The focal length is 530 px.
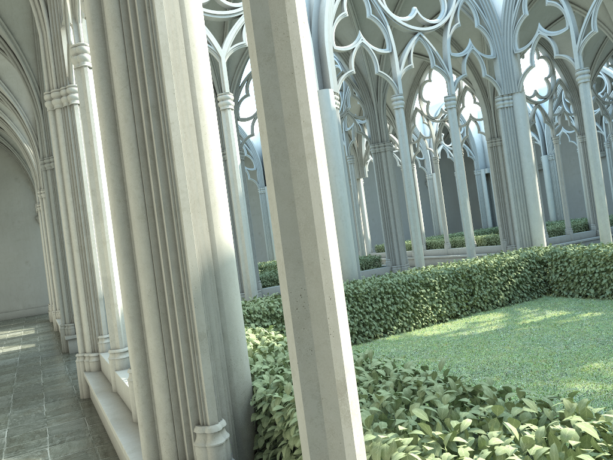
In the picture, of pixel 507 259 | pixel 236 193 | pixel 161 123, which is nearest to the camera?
pixel 161 123

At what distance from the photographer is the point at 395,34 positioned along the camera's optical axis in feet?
47.6

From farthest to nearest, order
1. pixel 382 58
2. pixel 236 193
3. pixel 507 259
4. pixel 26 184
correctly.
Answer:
pixel 26 184, pixel 382 58, pixel 507 259, pixel 236 193

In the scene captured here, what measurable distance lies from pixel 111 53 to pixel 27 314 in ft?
72.4

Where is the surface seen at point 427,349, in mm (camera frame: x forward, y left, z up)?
(6820, -1550, -1534)

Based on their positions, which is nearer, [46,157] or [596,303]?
[596,303]

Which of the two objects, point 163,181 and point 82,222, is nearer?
point 163,181

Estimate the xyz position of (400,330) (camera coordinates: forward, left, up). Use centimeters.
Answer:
(818, -145, -155)

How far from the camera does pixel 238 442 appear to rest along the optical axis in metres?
3.03

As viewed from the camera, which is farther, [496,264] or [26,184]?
[26,184]

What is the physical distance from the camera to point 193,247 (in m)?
2.79

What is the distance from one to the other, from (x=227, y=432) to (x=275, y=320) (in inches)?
168

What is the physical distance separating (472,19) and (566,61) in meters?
9.73

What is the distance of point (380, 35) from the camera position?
47.0 ft

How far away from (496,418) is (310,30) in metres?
8.13

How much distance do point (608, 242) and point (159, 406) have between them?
8.79 meters

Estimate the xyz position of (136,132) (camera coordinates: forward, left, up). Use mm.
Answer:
(2881, 924, 531)

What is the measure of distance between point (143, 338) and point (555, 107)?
25.9m

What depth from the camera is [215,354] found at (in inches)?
113

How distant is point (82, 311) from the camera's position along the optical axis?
6.95 metres

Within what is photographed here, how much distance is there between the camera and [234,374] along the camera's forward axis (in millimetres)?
3051

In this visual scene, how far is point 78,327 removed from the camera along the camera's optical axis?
6981 millimetres

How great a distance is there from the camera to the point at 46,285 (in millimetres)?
22297
